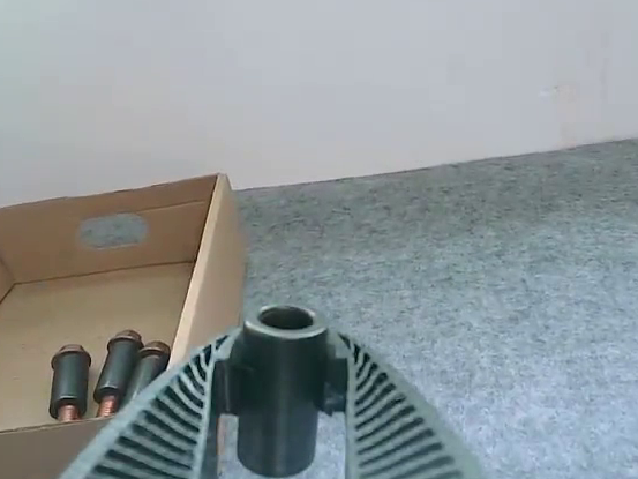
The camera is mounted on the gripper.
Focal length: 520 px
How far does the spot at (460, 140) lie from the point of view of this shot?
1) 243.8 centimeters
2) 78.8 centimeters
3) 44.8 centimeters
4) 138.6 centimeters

3

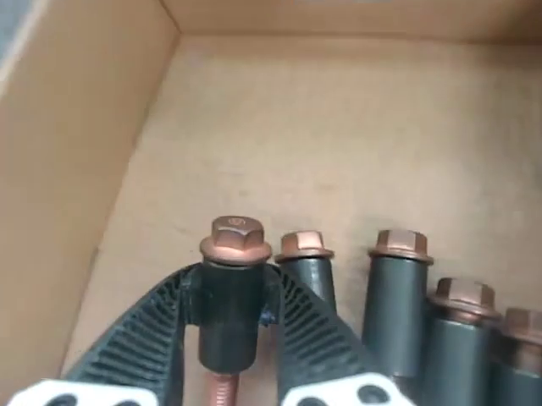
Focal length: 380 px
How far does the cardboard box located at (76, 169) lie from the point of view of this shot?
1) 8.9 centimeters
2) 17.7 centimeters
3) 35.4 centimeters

2

